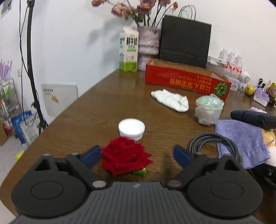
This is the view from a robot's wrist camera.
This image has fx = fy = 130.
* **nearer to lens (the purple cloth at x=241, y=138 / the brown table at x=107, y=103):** purple cloth
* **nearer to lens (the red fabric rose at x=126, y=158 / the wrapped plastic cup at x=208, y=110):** red fabric rose
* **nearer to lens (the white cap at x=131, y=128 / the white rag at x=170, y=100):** white cap
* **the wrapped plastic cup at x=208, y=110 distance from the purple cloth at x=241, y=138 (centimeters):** 8.5
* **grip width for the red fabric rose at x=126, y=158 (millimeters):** 49
